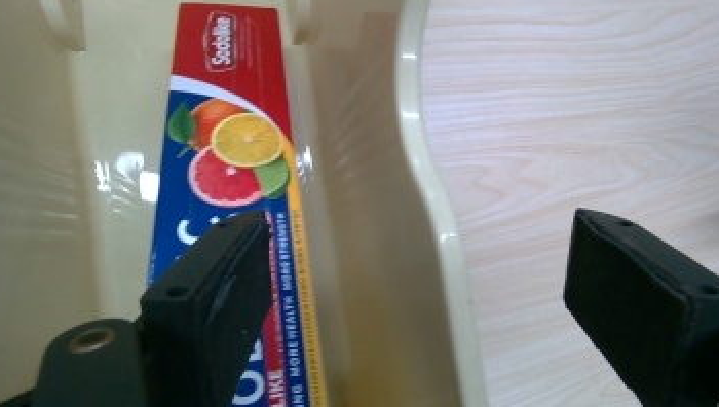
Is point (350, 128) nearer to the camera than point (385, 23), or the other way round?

point (385, 23)

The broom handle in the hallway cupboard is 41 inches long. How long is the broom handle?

The broom handle is 41 inches long.

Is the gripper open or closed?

It's open.

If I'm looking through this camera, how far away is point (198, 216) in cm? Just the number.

17.0

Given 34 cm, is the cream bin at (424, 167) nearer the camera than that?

yep

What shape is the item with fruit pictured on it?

It is a long, narrow rectangular box.

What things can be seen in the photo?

A cream bin, a colourful box, a wood-grain surface and black gripper jaws.

